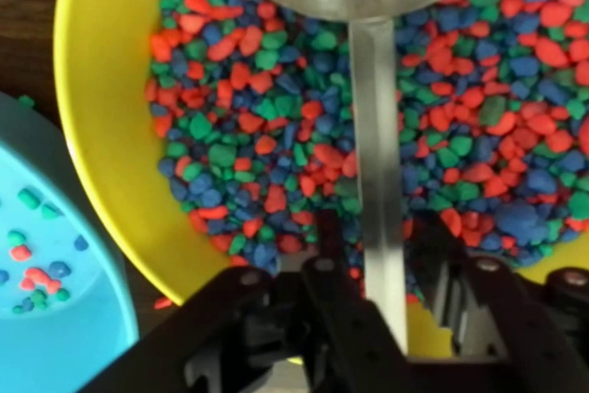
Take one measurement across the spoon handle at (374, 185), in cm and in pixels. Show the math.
Actual size ~ 1.2 cm
Edge pixels: (358, 187), (400, 184)
Apparent size = sqrt((400 - 358)**2 + (187 - 184)**2) = 42 px
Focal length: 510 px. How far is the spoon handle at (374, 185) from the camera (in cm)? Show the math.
Depth = focal length * actual size / apparent size = 510 * 1.2 / 42 = 14.6 cm
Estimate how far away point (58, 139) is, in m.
0.184
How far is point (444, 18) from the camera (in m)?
0.143
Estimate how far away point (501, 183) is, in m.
0.166
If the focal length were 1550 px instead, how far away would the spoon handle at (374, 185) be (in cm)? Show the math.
Depth = focal length * actual size / apparent size = 1550 * 1.2 / 42 = 44.3 cm
